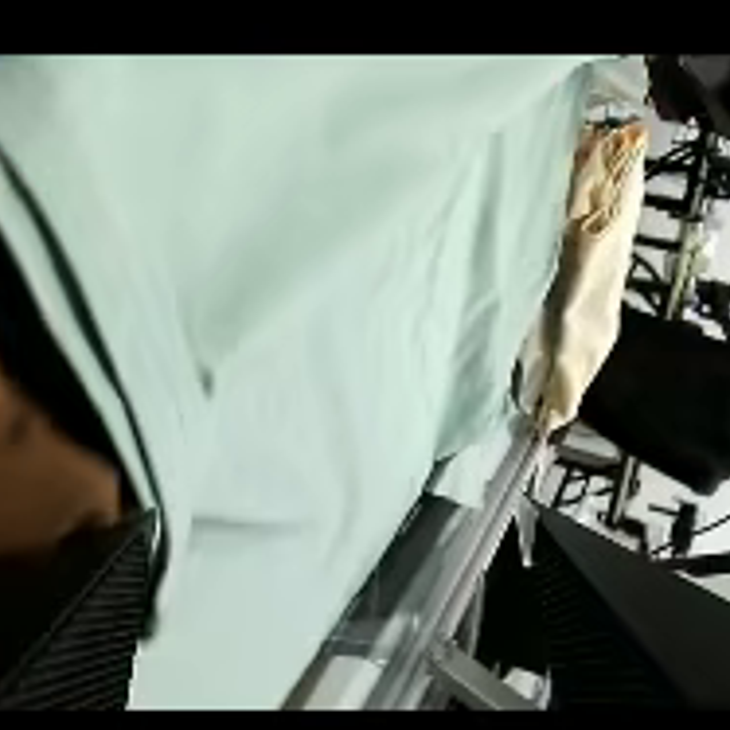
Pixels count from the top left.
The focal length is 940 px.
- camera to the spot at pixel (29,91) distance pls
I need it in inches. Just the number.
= 7.1
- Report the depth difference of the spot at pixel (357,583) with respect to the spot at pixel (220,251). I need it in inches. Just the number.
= 9.5
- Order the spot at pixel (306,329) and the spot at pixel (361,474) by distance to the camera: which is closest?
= spot at pixel (306,329)
